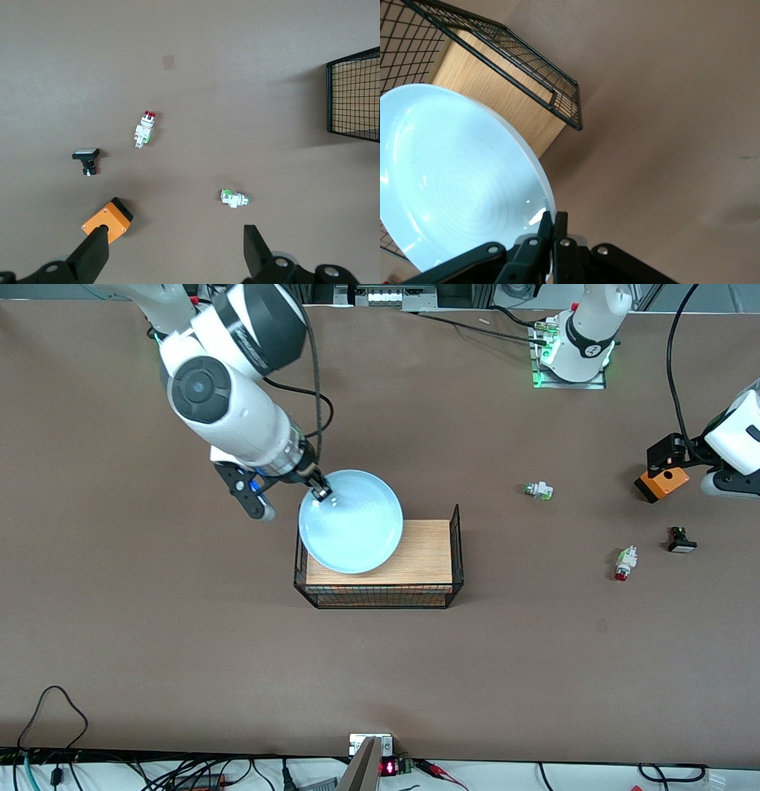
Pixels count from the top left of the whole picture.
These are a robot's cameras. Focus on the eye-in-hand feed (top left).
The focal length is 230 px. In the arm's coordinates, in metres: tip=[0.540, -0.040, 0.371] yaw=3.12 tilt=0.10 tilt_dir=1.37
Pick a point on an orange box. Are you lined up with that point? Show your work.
Orange box: pixel (107, 220)
Going straight down, the gripper lands at: (190, 140)
Error right in the image ≈ -0.185 m
Error up in the image ≈ -0.164 m
Image right, in the arm's axes = (cos(yaw), sin(yaw)) = (cos(3.12), sin(3.12)) = (-1.000, 0.022)
Image up, in the arm's axes = (-sin(yaw), cos(yaw)) = (-0.022, -1.000)
Move = error right · image right + error up · image up = -0.185 · (-1.000, 0.022) + (-0.164) · (-0.022, -1.000) = (0.189, 0.160) m
Target = tip + move = (0.540, -0.040) + (0.189, 0.160) = (0.729, 0.120) m
Distance to move = √(0.189² + 0.160²) = 0.248 m
Lined up (within 0.02 m)? 0.248 ≥ 0.02, so no
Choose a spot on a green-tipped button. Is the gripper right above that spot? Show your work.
Green-tipped button: pixel (235, 199)
Going straight down, the gripper lands at: (190, 140)
Error right in the image ≈ 0.104 m
Error up in the image ≈ -0.134 m
Image right, in the arm's axes = (cos(yaw), sin(yaw)) = (cos(3.12), sin(3.12)) = (-1.000, 0.022)
Image up, in the arm's axes = (-sin(yaw), cos(yaw)) = (-0.022, -1.000)
Move = error right · image right + error up · image up = 0.104 · (-1.000, 0.022) + (-0.134) · (-0.022, -1.000) = (-0.101, 0.136) m
Target = tip + move = (0.540, -0.040) + (-0.101, 0.136) = (0.439, 0.096) m
Distance to move = √((-0.101)² + 0.136²) = 0.169 m
Lined up (within 0.02 m)? 0.169 ≥ 0.02, so no
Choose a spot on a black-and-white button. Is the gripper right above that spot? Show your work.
Black-and-white button: pixel (86, 160)
Going straight down, the gripper lands at: (190, 140)
Error right in the image ≈ -0.235 m
Error up in the image ≈ -0.037 m
Image right, in the arm's axes = (cos(yaw), sin(yaw)) = (cos(3.12), sin(3.12)) = (-1.000, 0.022)
Image up, in the arm's axes = (-sin(yaw), cos(yaw)) = (-0.022, -1.000)
Move = error right · image right + error up · image up = -0.235 · (-1.000, 0.022) + (-0.037) · (-0.022, -1.000) = (0.236, 0.032) m
Target = tip + move = (0.540, -0.040) + (0.236, 0.032) = (0.776, -0.008) m
Distance to move = √(0.236² + 0.032²) = 0.238 m
Lined up (within 0.02 m)? 0.238 ≥ 0.02, so no
